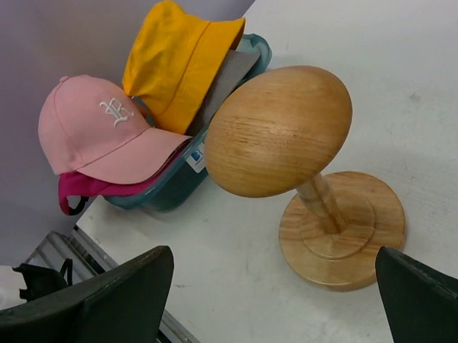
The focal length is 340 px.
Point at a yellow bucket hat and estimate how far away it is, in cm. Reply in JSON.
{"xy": [177, 60], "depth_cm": 49.8}
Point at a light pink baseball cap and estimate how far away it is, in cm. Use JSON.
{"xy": [95, 129], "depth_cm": 51.1}
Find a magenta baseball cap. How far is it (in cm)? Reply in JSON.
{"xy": [72, 190], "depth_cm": 50.8}
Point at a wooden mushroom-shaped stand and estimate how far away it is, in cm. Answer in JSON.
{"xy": [278, 129], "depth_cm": 22.7}
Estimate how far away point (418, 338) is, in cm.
10.4
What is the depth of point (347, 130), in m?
0.23
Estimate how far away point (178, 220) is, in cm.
55.2
